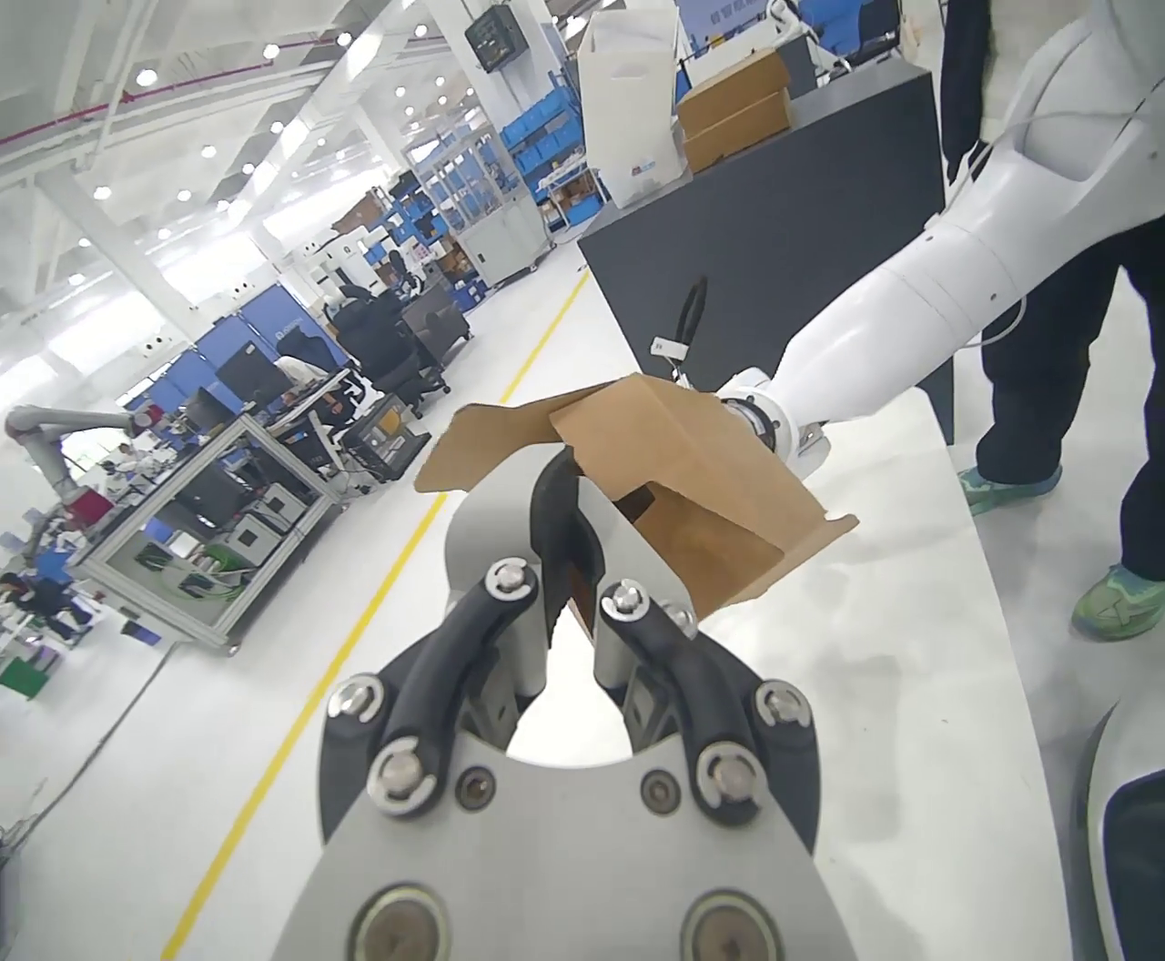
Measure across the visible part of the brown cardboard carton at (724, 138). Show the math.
True size ≈ 21.2 cm
Edges: (687, 157), (789, 106)
Size in pixels = √((789 - 687)² + (157 - 106)²) = 114 px
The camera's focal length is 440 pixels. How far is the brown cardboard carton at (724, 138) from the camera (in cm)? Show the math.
Distance = focal length · true size / size in pixels = 440 · 21.2 / 114 = 81.8 cm
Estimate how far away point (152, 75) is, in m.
4.383
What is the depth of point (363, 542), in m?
2.582
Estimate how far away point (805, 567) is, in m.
0.438
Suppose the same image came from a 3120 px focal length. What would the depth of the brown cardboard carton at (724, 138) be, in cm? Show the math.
Distance = focal length · true size / size in pixels = 3120 · 21.2 / 114 = 580.2 cm
